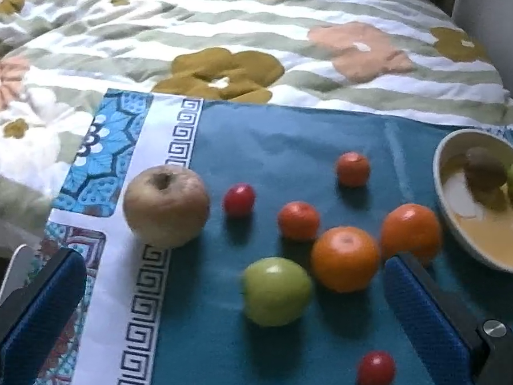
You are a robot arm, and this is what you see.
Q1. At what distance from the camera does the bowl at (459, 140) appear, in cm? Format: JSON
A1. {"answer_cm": 37.1}

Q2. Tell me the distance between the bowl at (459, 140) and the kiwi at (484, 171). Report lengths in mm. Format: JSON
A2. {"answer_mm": 55}

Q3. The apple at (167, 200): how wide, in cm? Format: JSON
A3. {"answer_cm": 7.0}

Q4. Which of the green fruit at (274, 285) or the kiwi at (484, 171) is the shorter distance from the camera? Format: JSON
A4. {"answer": "green fruit"}

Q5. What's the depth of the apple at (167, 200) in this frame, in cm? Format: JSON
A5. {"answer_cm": 26.4}

